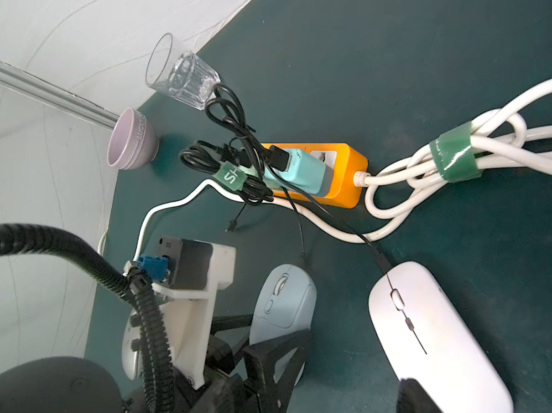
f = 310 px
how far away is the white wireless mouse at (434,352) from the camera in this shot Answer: Approximately 20.1 cm.
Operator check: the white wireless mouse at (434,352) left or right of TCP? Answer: Right.
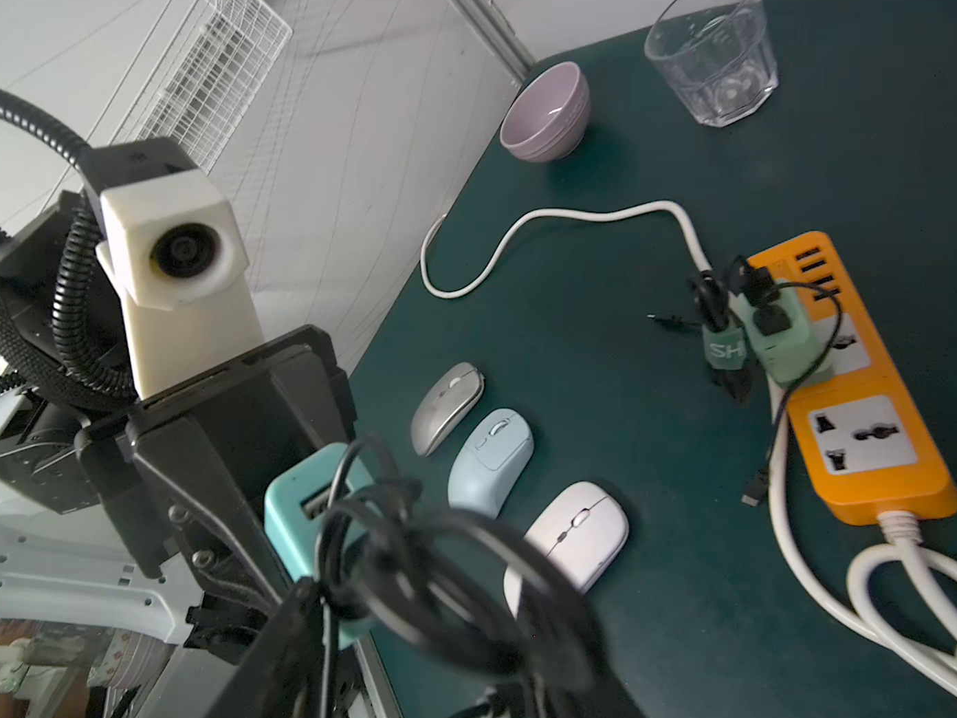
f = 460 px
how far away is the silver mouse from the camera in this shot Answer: Approximately 50.2 cm.
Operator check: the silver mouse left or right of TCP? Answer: Right.
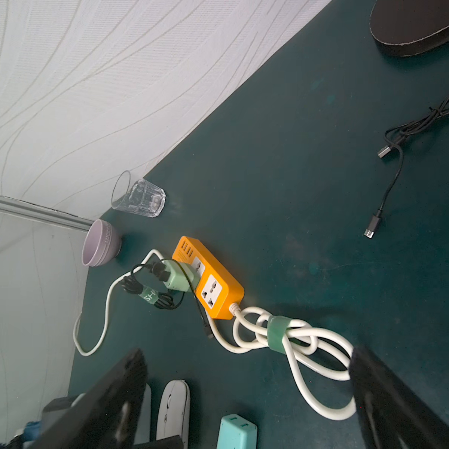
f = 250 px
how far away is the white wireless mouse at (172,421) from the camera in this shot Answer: Approximately 35.2 cm.
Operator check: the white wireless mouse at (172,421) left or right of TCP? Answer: Left.
